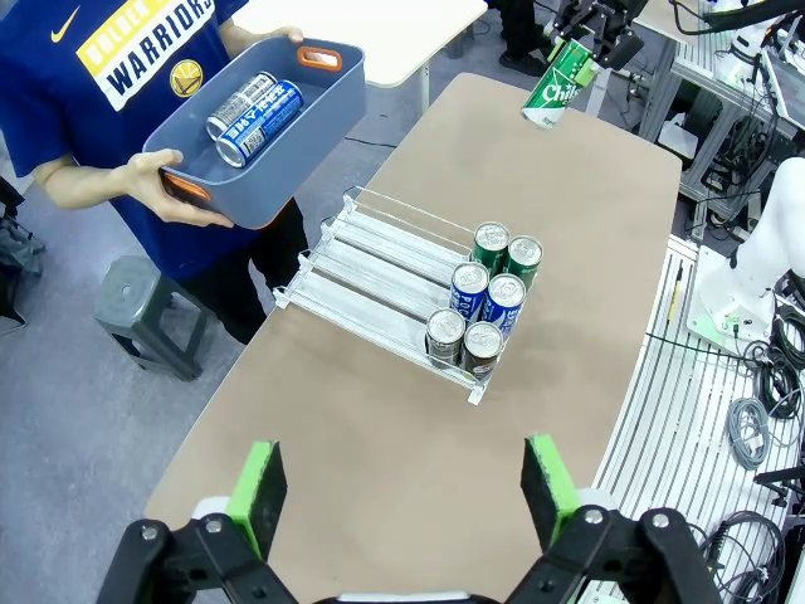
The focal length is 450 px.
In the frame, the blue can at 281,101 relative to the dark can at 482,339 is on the left.
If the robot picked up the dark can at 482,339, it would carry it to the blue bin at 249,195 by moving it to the left in the frame.
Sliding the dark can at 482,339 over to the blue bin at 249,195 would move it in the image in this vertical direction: up.
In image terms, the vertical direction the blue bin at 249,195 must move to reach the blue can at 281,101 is up.
